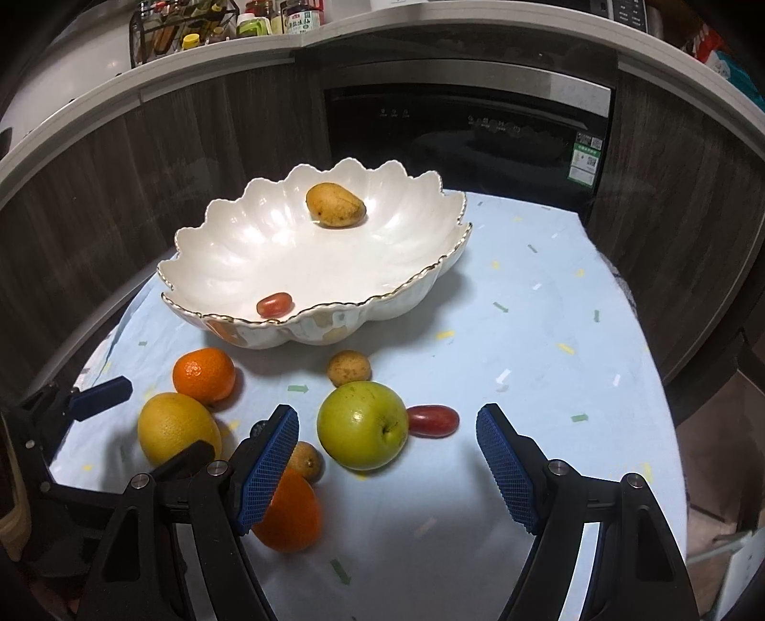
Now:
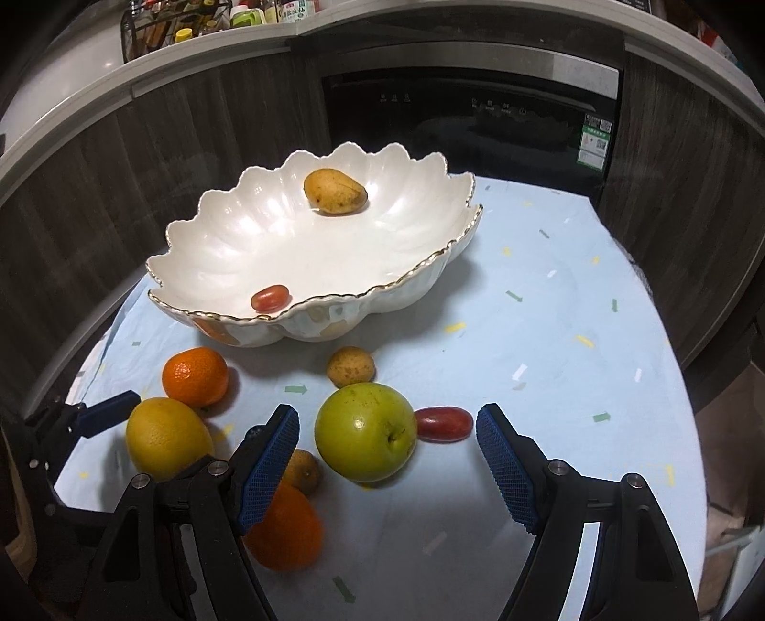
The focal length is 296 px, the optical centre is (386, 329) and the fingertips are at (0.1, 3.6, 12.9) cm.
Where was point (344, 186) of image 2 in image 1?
[344, 200]
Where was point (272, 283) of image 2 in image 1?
[276, 290]
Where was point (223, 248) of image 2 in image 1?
[229, 256]
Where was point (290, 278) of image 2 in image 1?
[292, 286]
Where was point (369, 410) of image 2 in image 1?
[366, 404]
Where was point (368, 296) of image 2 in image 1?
[367, 305]
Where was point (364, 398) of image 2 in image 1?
[362, 394]
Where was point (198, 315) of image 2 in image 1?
[213, 317]
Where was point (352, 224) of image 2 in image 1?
[351, 236]
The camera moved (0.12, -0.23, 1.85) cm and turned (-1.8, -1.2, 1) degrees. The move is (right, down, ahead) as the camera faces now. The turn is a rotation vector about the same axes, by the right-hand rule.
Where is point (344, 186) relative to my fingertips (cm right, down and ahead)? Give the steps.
Match in image 1: (344, 200)
Lens distortion: small
Corrected for the turn = (344, 200) rotated by (1.8, 1.2, -1) degrees = (347, 190)
Parallax in y = 190 - 186 = 4 px, too small to triangulate
Depth ≈ 28.1 cm
Right of the camera ≈ -4.5 cm
Down from the camera ≈ -15.0 cm
Offset = (right, down, depth) - fingertips = (-4.5, -15.0, 28.1) - (0.1, 3.6, 12.9) = (-4.6, -18.6, 15.2) cm
Between the fingers? no
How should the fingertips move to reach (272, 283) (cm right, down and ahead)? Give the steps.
Match in image 1: (276, 290)
Lens distortion: small
Corrected for the turn = (276, 290) rotated by (1.8, 1.2, -1) degrees = (282, 283)
Parallax in x = 282 - 272 = 10 px
Pixels from centre = 282 - 386 = -104 px
Depth = (focal length * move right - pixels from centre * move ahead) / parallax = (296 * 0.12 - (-104) * 1.85) / 10 = (35.52 - (-192.4)) / 10 = 227.92 / 10 = 22.8 cm
Right of the camera ≈ -9.4 cm
Down from the camera ≈ -3.8 cm
Offset = (right, down, depth) - fingertips = (-9.4, -3.8, 22.8) - (0.1, 3.6, 12.9) = (-9.5, -7.4, 9.9) cm
Between the fingers? no
